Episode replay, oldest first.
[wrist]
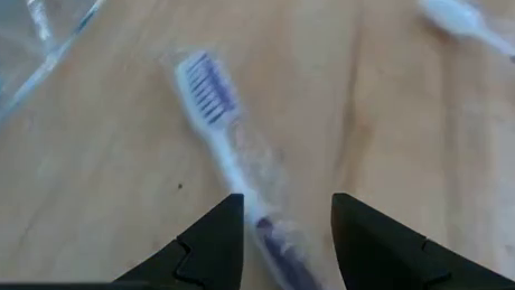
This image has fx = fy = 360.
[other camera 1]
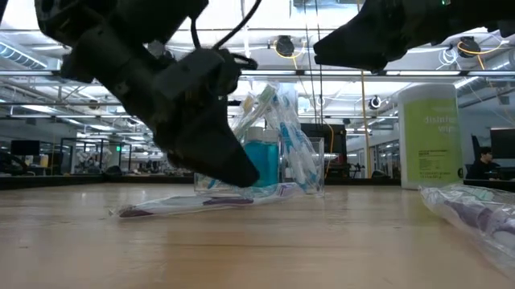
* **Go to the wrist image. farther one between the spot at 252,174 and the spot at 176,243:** spot at 252,174
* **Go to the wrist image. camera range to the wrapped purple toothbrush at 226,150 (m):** 0.129
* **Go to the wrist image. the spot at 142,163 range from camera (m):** 0.127
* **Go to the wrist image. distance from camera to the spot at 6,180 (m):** 0.114
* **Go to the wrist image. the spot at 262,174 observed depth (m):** 0.135
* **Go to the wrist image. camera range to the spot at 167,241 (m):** 0.117
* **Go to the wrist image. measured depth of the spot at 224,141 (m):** 0.129
